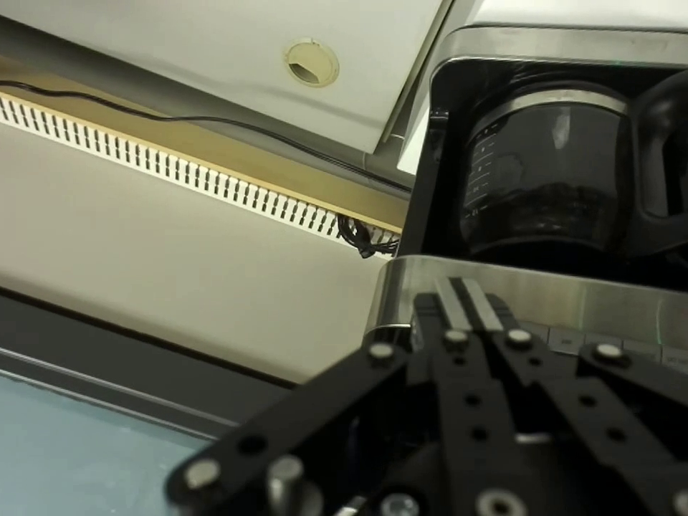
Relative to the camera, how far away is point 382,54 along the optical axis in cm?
61.4

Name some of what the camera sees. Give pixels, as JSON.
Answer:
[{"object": "metal band", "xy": [589, 304]}]

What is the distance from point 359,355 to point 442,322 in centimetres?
3.4

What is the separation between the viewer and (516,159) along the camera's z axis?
0.34 m

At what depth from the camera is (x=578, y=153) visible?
0.33m

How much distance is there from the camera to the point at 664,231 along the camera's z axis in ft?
0.87

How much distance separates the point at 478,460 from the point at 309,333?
529 millimetres

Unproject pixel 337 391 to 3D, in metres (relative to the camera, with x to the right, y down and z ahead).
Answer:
(-0.001, 0.027, 0.106)

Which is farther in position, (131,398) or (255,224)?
(255,224)

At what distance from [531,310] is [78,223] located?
53.4cm

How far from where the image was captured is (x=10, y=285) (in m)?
0.56

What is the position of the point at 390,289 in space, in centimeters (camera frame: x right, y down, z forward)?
(2.5, 1.7, 27.7)

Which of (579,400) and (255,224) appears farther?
(255,224)

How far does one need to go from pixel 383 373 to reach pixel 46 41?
804mm

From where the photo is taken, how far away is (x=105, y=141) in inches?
24.63

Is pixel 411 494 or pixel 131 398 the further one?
pixel 131 398

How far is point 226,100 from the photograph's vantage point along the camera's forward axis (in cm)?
73.1

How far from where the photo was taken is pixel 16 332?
531 mm
